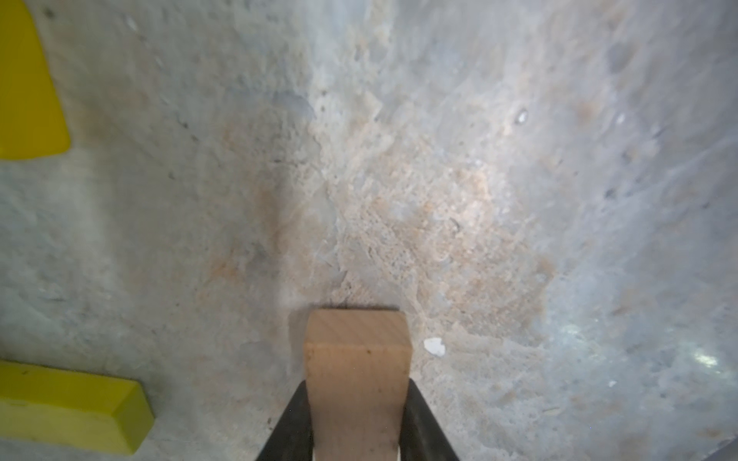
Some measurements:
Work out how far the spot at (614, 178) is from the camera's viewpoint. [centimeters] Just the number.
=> 6.3
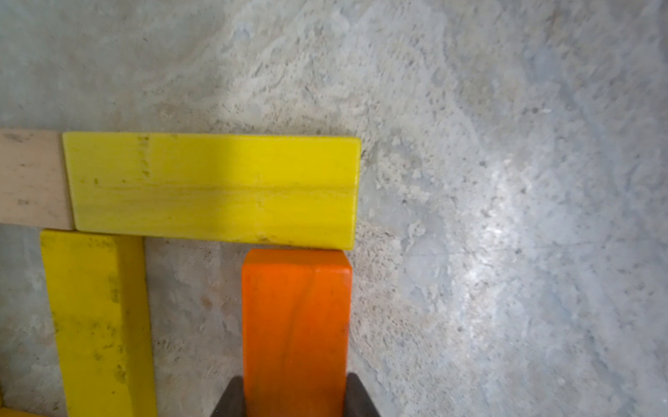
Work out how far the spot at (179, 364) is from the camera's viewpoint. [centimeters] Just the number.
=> 10.7
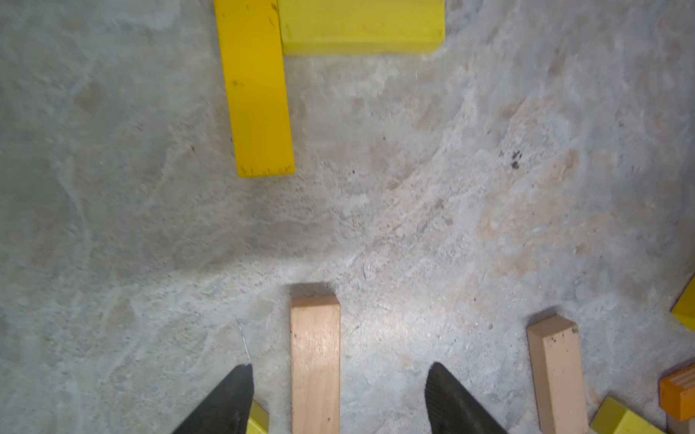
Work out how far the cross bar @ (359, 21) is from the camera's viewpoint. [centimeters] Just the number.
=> 13.4
